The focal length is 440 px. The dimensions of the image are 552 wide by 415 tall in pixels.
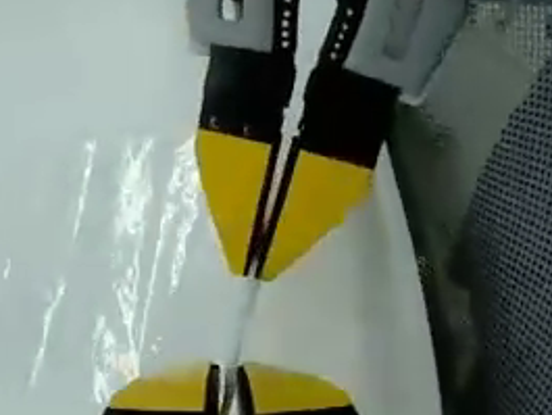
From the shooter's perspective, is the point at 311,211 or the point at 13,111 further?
the point at 13,111

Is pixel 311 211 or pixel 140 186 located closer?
pixel 311 211

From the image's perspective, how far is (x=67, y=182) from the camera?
0.281m

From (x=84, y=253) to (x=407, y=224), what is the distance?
19.2cm

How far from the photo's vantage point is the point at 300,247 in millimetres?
147

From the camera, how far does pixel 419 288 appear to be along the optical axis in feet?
0.716

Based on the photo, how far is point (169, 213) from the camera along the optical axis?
259 mm

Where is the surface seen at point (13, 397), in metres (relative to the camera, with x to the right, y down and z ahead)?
(-0.156, 0.123, 0.219)

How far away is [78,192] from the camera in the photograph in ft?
0.904

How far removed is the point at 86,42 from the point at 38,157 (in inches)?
4.71

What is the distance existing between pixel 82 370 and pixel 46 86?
239mm

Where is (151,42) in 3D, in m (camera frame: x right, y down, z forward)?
(-0.100, -0.132, 0.328)

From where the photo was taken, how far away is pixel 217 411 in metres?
0.091

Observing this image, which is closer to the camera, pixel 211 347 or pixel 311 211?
pixel 311 211

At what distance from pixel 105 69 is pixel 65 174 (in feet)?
0.319

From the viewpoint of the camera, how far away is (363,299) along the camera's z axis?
22.1cm

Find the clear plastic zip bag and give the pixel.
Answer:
(103, 267)

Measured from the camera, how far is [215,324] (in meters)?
0.227
